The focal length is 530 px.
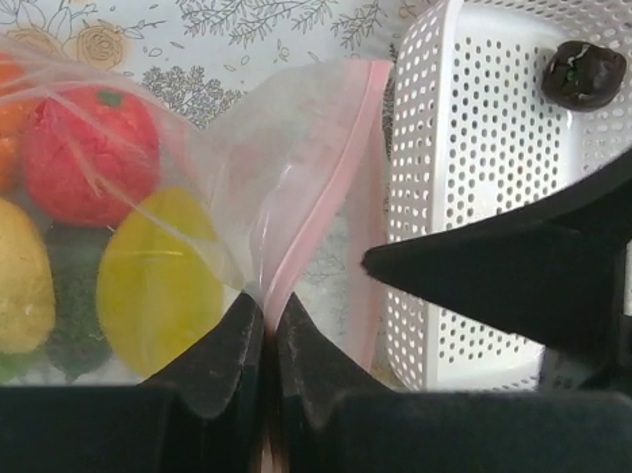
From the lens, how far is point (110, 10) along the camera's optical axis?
12.21 inches

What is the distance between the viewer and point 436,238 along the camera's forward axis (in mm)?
206

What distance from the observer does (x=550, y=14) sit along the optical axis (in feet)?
1.442

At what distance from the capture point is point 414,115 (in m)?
0.356

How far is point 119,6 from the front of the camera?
1.025 ft

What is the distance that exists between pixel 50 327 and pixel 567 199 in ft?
0.726

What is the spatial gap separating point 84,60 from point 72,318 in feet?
0.503

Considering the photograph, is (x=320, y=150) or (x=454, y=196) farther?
(x=454, y=196)

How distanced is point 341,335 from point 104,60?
0.838 ft

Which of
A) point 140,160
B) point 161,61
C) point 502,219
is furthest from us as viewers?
point 161,61

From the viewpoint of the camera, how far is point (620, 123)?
1.512 feet

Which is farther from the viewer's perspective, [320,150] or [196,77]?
[196,77]

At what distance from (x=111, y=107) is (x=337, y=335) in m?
0.243

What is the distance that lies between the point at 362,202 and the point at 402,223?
40mm

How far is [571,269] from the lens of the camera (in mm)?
188

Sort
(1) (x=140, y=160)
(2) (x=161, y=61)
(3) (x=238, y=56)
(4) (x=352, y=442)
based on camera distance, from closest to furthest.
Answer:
(4) (x=352, y=442)
(1) (x=140, y=160)
(2) (x=161, y=61)
(3) (x=238, y=56)

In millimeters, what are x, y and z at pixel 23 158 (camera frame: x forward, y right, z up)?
(232, -134, 36)

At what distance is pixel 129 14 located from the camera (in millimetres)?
315

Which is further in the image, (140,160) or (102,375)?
(102,375)

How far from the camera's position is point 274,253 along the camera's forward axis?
0.123 m

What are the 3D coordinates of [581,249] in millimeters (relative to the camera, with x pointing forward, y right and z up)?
(181, 87, -4)

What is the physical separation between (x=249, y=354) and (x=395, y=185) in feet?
1.021

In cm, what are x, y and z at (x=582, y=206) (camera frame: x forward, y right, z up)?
(17.2, 8.3, 1.0)
